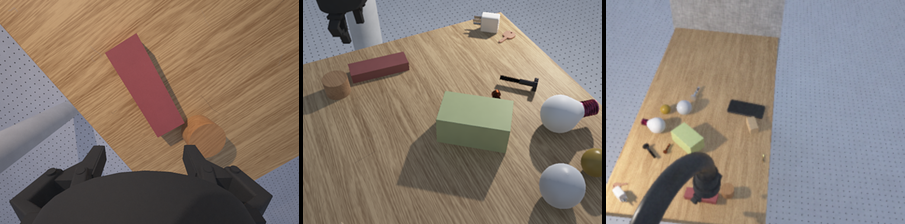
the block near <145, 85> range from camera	147 millimeters
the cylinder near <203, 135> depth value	156 millimeters
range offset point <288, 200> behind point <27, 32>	1109 millimeters
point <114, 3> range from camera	140 millimeters
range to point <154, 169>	200 millimeters
